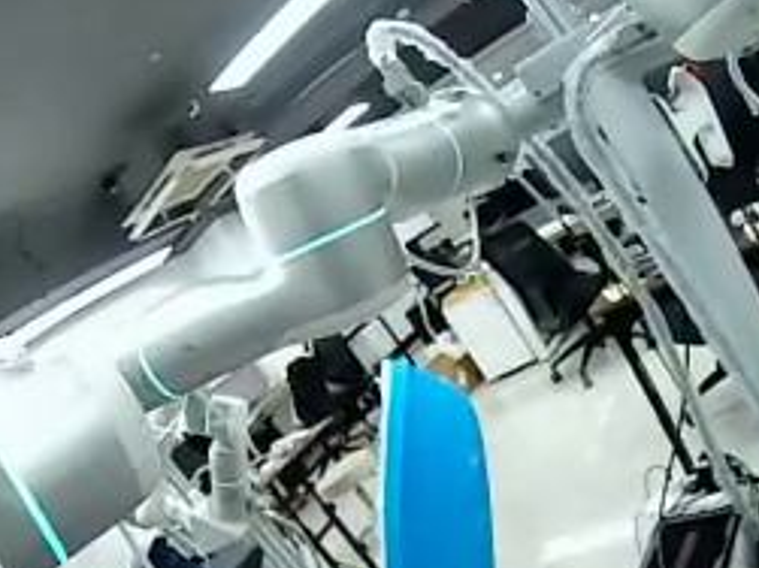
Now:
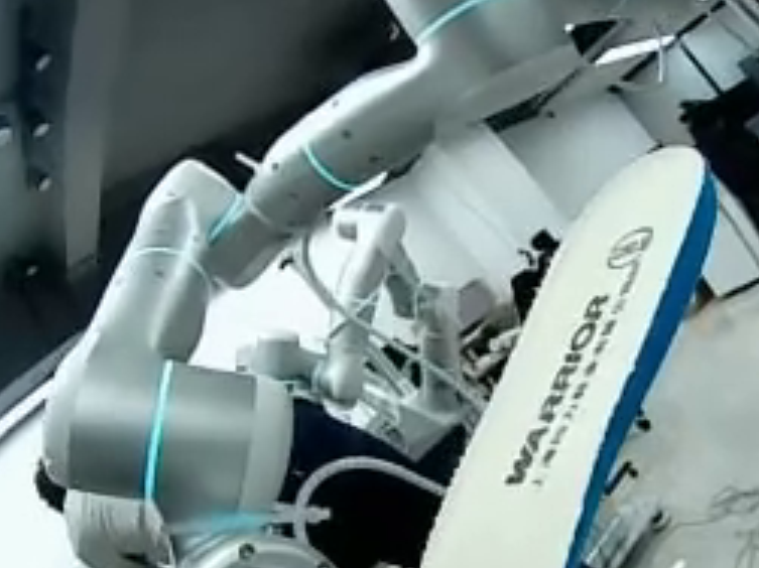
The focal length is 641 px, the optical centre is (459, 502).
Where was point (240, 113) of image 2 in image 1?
[39, 187]
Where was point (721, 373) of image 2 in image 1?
[494, 461]
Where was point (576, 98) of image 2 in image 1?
hidden
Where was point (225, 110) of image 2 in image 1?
[26, 183]
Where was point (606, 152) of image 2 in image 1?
hidden
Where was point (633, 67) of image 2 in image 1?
hidden
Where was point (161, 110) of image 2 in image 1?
out of view
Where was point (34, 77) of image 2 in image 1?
out of view
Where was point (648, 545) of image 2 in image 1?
out of view
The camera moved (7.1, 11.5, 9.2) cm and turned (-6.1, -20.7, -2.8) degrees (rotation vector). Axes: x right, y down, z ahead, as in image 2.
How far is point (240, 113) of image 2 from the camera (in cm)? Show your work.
Same point in image 1: (39, 187)
Lens distortion: too large to triangulate
Depth ≈ 389.0 cm
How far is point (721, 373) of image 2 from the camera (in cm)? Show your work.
Same point in image 1: (494, 461)
Lens distortion: too large to triangulate
Depth ≈ 284.9 cm
